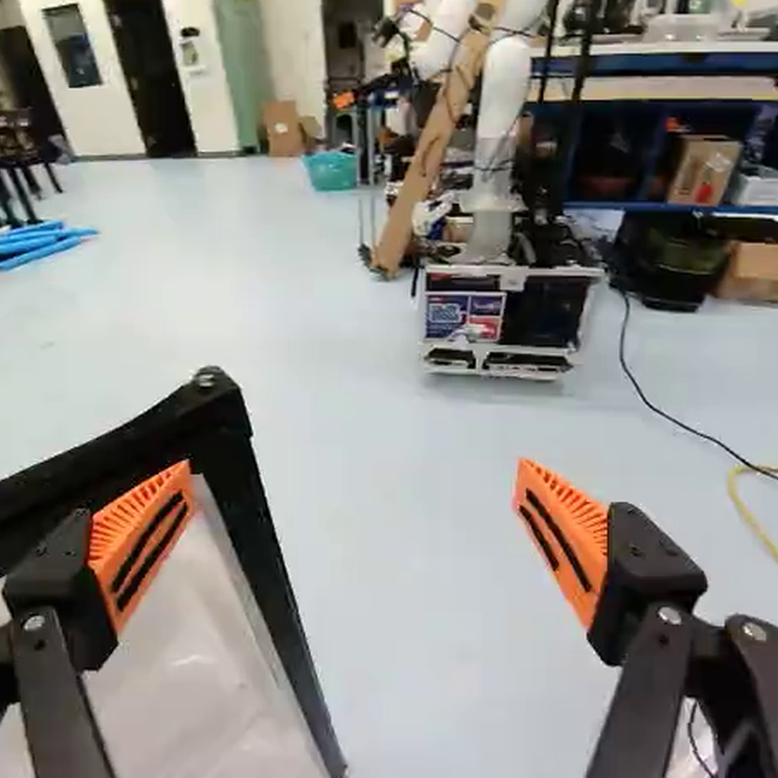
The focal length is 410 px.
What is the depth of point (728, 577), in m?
0.92
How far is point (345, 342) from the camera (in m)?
1.81
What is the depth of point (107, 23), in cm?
548.4
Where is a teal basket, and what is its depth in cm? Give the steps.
Position in the image: (332, 169)
Endpoints: (307, 171), (356, 171)
Size in the image = 356 − 307 = 49 px
Real size ≈ 48.6 cm
Depth = focal length × real size ÷ size in the image = 410 × 48.6 ÷ 49 = 406.7 cm
